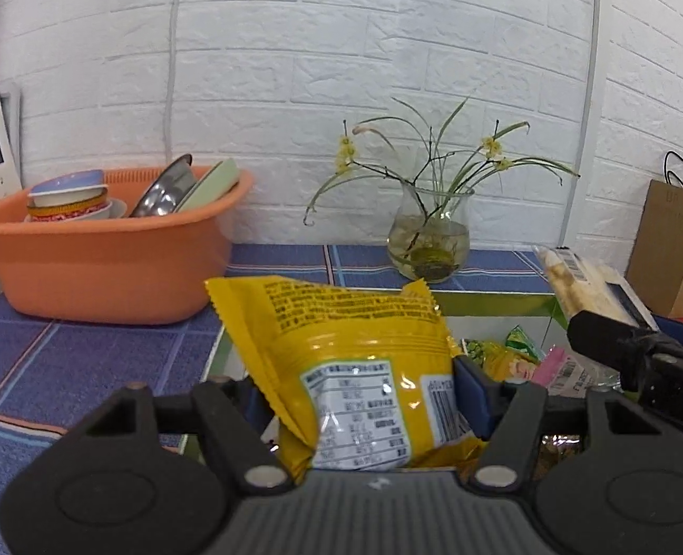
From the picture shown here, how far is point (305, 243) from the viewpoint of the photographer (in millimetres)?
591

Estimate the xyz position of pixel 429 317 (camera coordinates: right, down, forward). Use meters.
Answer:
(0.032, 0.015, 0.141)

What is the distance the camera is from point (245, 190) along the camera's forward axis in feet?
1.262

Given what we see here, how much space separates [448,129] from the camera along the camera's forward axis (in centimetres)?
53.5

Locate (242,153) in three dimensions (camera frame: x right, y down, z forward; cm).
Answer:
(-14.3, -17.4, 52.5)

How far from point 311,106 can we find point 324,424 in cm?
48.6

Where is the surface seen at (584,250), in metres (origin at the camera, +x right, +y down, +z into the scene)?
(0.460, -0.051, 0.646)

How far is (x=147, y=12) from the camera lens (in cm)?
41.7

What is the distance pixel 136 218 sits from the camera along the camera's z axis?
0.279 metres

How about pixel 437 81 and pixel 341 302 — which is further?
pixel 437 81

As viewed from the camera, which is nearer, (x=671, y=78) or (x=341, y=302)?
(x=341, y=302)

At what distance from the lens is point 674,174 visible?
23.08 inches

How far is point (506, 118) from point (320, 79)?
0.948 ft

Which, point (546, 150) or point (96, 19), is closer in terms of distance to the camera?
point (96, 19)

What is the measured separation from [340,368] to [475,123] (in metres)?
0.529

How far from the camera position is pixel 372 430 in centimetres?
11.1

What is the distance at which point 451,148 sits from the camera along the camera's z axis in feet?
1.793

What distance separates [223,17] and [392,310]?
0.510 metres

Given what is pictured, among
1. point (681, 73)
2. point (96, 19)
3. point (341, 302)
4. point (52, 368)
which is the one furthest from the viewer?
point (681, 73)

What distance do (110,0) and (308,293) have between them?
59.4 cm

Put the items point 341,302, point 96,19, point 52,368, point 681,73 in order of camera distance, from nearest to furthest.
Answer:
point 341,302 < point 52,368 < point 96,19 < point 681,73

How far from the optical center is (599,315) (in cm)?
13.2

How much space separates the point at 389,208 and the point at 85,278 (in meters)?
0.426
